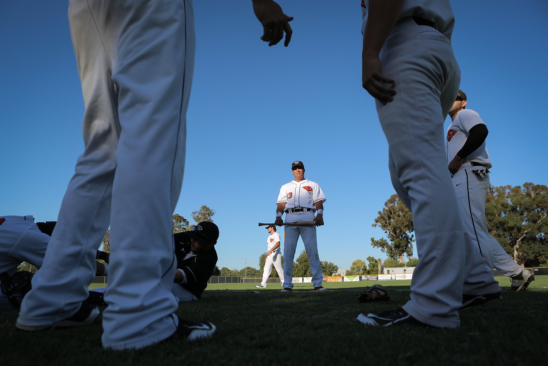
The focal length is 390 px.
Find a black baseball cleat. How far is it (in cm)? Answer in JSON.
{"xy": [72, 321], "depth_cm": 140.4}
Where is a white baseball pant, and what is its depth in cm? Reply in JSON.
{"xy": [426, 165], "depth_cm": 143.4}
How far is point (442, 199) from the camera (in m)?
1.394
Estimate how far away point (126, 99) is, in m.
1.260
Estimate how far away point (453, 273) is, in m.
1.350
